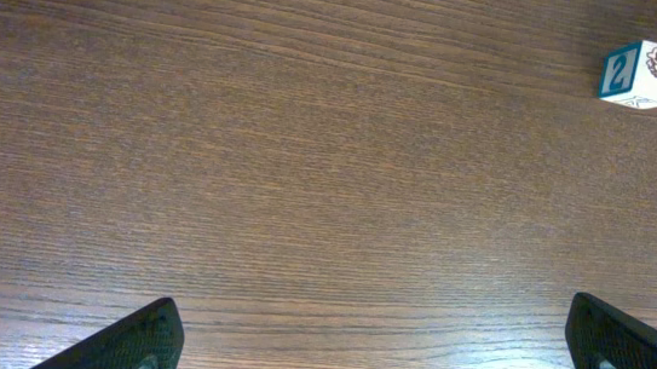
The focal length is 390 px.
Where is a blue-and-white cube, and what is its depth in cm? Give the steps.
Pixel: (646, 67)
Endpoints: (635, 107), (652, 42)
Apparent size = √((652 - 635)² + (107 - 42)²) = 67 px
Actual size ≈ 3.7 cm
Depth = focal length × actual size / apparent size = 390 × 3.7 / 67 = 21.5 cm
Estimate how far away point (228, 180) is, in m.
0.22
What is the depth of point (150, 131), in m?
0.22
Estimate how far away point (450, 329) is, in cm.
24.4
